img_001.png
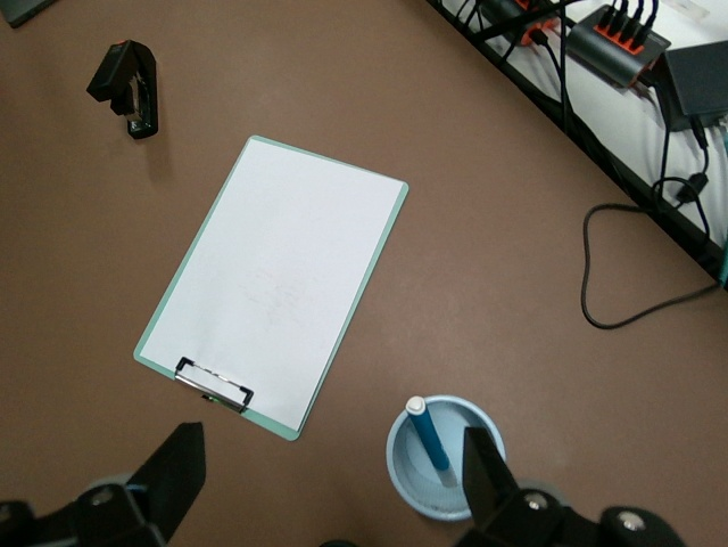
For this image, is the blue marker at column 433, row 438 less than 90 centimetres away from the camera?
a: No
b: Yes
b
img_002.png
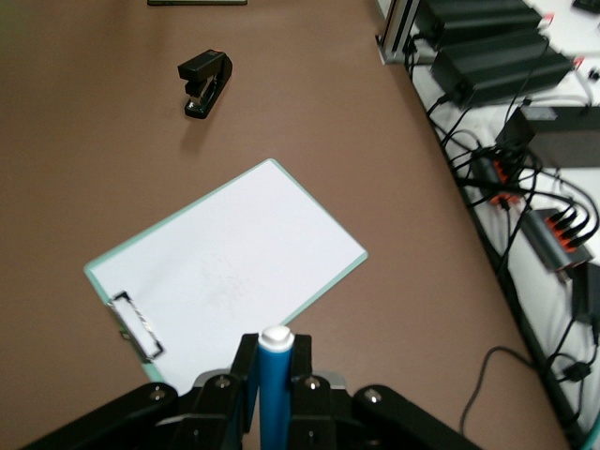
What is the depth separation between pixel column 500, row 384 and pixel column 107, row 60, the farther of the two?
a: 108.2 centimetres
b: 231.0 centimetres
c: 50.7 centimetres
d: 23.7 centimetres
d
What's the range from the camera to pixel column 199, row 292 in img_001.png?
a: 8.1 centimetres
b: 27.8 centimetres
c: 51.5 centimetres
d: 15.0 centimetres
c
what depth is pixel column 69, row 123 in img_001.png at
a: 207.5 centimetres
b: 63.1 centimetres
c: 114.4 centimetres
b
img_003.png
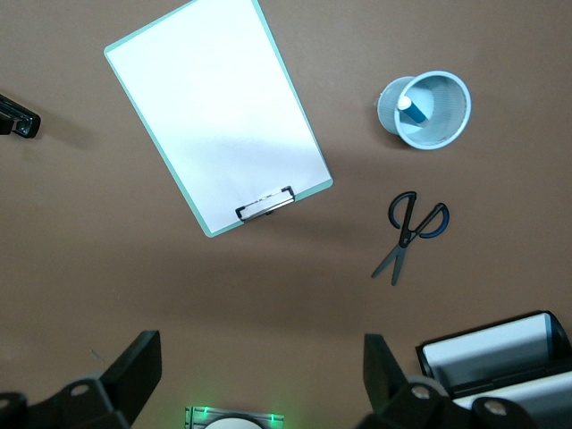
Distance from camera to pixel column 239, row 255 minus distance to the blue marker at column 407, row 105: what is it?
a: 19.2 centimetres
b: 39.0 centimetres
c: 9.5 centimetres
a
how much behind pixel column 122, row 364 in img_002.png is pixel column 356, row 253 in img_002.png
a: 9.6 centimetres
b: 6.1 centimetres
a
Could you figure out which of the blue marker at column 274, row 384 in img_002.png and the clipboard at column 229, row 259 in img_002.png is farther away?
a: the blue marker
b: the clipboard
b
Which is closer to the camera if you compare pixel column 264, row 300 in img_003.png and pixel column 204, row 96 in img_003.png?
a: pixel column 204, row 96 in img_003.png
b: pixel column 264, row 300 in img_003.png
a
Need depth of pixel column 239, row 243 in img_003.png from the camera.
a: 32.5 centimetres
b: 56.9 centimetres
b
